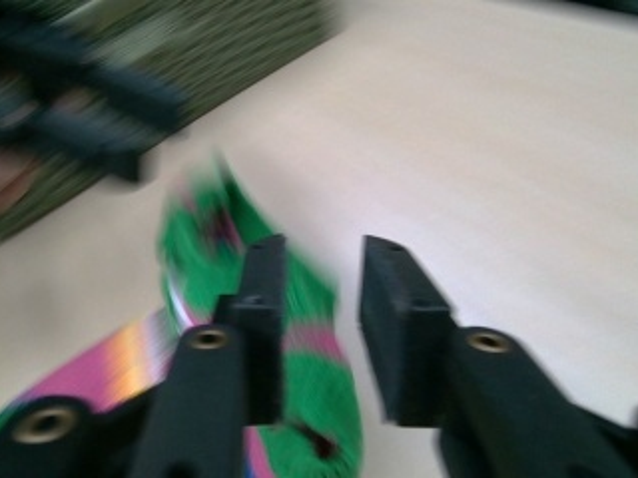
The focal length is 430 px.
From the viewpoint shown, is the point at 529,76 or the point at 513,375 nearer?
the point at 513,375

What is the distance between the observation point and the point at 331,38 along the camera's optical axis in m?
0.421

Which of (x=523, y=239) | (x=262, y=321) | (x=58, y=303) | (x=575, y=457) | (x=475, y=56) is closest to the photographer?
(x=575, y=457)

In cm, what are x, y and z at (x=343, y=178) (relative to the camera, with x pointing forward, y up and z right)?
(30.3, 4.2, 1.6)

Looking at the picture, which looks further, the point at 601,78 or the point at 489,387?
the point at 601,78

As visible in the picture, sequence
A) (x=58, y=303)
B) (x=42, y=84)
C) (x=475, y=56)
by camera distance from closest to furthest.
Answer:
1. (x=42, y=84)
2. (x=58, y=303)
3. (x=475, y=56)

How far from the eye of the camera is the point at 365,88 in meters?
0.360

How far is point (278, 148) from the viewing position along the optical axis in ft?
1.109

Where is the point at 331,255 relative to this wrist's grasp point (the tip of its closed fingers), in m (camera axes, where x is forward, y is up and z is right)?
(0.153, -0.004, 0.009)

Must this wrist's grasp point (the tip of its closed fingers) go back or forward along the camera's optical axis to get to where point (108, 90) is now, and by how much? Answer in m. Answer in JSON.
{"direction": "forward", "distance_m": 0.070}

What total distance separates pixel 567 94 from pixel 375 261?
0.287m

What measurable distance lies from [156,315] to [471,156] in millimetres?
227

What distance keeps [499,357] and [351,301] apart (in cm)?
18.1

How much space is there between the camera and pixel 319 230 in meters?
0.280

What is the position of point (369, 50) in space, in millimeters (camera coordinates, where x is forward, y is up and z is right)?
(393, 169, 45)

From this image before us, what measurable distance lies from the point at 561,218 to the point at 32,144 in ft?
0.850

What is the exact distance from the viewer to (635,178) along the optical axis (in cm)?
25.6

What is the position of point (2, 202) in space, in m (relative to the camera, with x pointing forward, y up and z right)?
(0.209, 0.019, -0.163)

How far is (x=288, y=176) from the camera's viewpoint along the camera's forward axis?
0.317 metres

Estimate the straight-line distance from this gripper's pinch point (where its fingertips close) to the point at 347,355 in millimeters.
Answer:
127

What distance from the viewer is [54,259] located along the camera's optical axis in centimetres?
31.6

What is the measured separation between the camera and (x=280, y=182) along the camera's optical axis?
0.315 meters

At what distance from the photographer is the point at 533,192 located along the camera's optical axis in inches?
10.39

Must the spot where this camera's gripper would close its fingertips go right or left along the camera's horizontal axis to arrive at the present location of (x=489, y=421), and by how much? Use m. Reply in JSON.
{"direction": "right", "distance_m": 0.022}

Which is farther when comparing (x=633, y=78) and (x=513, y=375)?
(x=633, y=78)

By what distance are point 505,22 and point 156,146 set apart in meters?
0.315

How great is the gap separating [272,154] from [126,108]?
0.514ft
